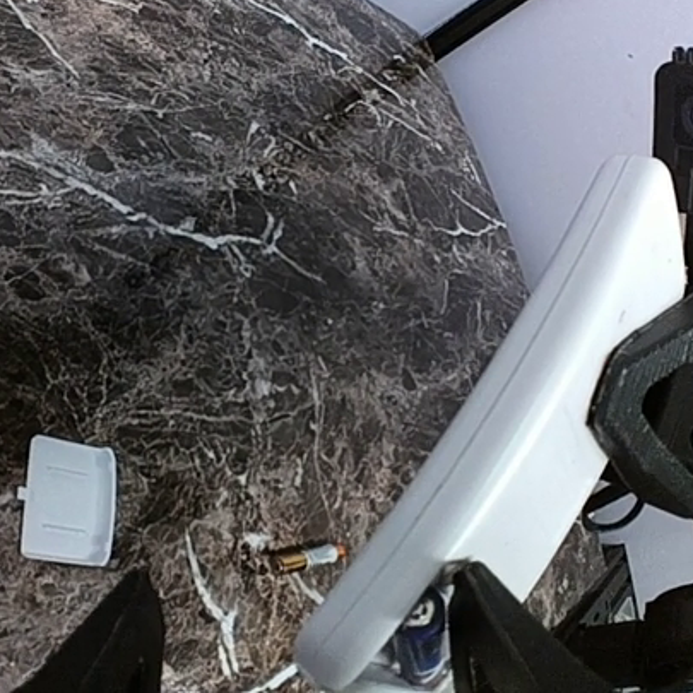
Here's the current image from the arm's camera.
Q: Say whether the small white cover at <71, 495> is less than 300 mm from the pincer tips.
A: Yes
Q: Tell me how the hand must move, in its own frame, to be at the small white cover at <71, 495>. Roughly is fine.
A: It's 9 cm left, 8 cm down and 10 cm forward in the gripper's frame.
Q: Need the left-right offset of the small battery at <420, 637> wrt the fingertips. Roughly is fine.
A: It's 2 cm right.
